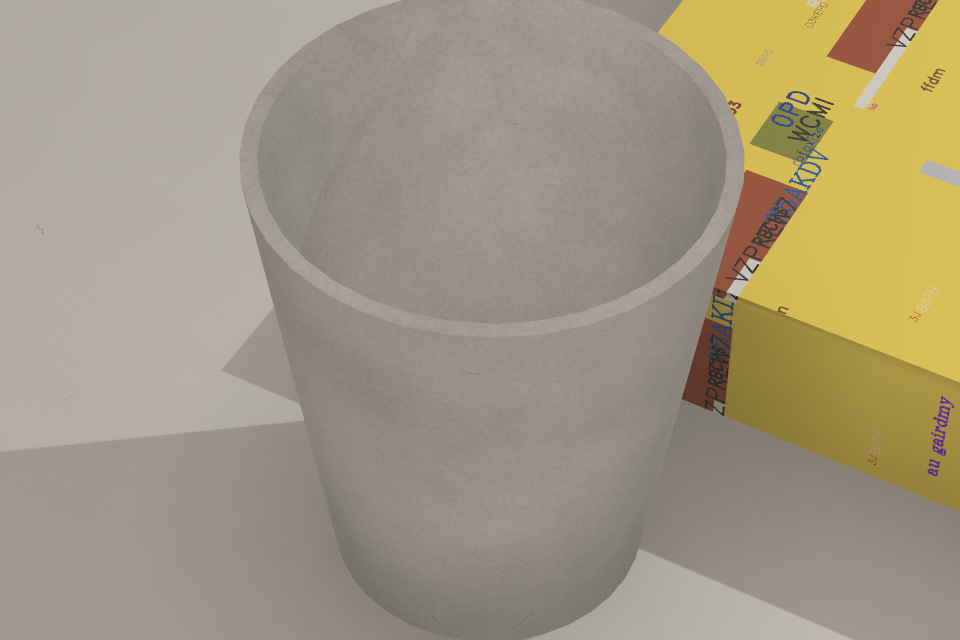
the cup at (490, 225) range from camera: 52.7 cm
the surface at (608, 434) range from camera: 47.2 cm
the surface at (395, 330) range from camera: 44.3 cm
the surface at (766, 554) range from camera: 53.3 cm
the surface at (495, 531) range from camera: 48.7 cm
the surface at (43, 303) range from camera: 57.7 cm
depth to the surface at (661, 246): 50.5 cm
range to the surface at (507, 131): 51.3 cm
